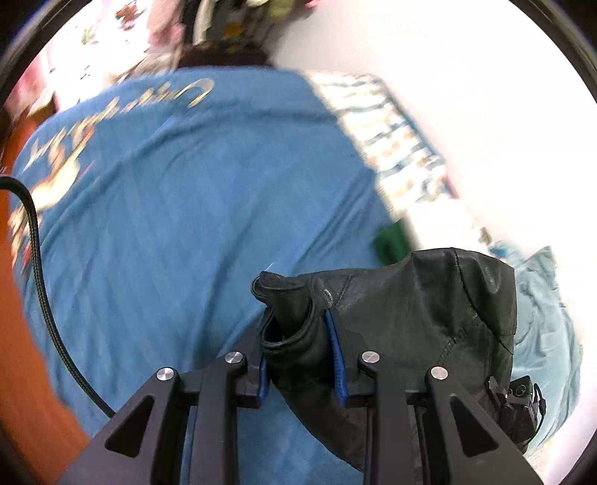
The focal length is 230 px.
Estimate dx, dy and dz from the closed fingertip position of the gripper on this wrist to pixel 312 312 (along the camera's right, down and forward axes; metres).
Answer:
(0.006, -0.008, -0.028)

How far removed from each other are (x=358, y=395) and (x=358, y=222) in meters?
0.44

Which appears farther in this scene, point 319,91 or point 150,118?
point 319,91

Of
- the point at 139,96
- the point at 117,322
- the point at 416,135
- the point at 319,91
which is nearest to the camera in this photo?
the point at 117,322

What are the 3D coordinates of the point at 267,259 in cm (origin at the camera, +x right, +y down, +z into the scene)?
(-4.9, 0.9, 34.8)

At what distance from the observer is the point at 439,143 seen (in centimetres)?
84.4

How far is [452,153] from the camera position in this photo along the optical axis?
82.1cm

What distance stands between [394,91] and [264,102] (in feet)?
2.70

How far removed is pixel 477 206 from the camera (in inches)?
32.74

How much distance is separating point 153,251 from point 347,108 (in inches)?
27.81

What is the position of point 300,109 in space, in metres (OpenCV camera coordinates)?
(0.000, -0.377, 0.514)

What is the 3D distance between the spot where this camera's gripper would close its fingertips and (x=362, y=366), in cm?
6.1

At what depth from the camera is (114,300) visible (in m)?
0.22

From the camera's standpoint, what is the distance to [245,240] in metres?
0.34

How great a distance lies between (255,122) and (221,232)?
0.27 m

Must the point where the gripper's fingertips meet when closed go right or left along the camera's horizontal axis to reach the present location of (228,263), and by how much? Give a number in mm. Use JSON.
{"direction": "left", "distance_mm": 102}

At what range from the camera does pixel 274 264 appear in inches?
13.77

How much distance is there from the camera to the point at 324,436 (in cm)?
9.3

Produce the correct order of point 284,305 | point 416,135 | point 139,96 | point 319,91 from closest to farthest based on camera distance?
point 284,305
point 139,96
point 319,91
point 416,135

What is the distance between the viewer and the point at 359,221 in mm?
482

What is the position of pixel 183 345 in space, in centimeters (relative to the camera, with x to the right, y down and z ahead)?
(-14.7, 11.6, 24.7)

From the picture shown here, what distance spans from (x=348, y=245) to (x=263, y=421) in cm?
34.5

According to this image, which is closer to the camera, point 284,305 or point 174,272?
point 284,305

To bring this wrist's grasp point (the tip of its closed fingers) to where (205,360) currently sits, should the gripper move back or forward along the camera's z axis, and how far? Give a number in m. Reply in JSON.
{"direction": "forward", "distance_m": 0.123}

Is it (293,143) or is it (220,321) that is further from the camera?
(293,143)

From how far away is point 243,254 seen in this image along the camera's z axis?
0.33m

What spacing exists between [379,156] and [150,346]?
2.349ft
